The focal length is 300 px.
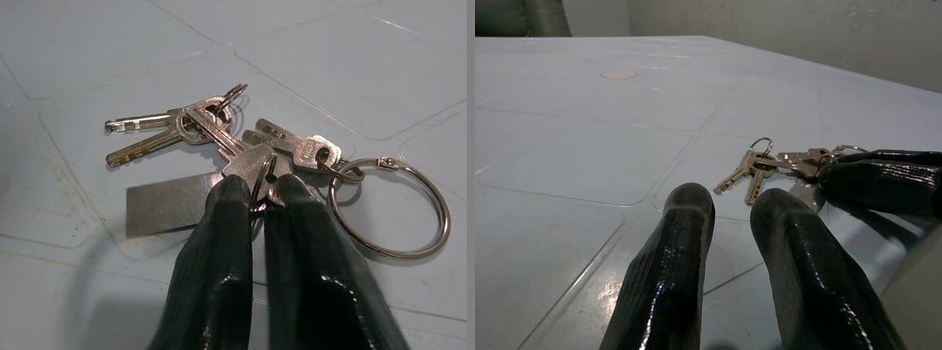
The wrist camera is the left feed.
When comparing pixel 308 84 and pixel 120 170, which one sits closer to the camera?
pixel 120 170

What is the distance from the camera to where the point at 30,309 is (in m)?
0.080

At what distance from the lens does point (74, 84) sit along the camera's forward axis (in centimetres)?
14.9

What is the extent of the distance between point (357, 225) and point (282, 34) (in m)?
0.132

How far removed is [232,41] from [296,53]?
0.126 feet

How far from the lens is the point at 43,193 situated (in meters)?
0.106

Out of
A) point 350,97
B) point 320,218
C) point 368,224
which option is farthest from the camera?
point 350,97

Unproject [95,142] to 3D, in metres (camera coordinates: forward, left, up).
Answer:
(0.122, 0.057, 0.011)

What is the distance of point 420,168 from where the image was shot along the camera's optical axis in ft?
0.365

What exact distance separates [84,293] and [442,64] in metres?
0.195

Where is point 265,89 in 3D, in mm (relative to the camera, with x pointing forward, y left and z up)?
(145, -16, 39)

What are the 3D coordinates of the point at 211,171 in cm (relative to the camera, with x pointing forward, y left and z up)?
(11.2, 0.8, -0.1)

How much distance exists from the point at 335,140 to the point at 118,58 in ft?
0.406

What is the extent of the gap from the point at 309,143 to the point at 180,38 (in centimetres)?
11.0

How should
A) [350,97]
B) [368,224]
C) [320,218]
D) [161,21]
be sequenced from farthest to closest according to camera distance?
1. [161,21]
2. [350,97]
3. [368,224]
4. [320,218]

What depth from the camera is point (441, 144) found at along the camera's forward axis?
120 millimetres

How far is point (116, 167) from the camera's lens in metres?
0.114

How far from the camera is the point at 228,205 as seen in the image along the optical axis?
3.37 inches

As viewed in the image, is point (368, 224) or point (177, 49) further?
point (177, 49)

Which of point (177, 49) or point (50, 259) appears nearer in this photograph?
point (50, 259)

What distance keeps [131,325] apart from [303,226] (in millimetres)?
52

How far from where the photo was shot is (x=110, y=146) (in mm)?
121

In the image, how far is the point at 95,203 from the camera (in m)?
0.103
